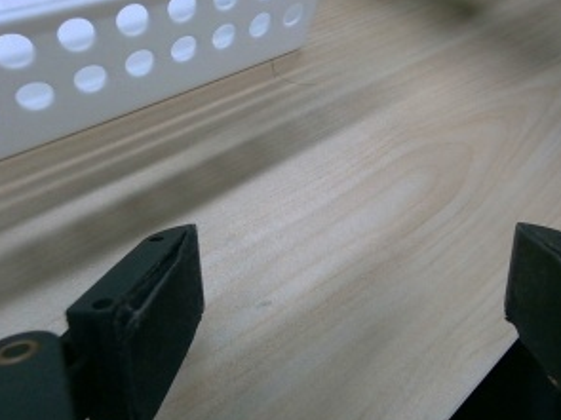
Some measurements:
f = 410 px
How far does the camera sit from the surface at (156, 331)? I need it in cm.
7.4 centimeters
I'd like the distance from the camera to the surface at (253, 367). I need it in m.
0.113 meters
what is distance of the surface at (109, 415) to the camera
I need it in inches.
2.6 inches
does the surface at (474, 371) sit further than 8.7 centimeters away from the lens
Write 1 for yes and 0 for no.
1
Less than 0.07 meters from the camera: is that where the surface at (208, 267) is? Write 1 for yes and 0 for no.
0
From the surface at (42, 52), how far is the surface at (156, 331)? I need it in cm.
7.9 centimeters
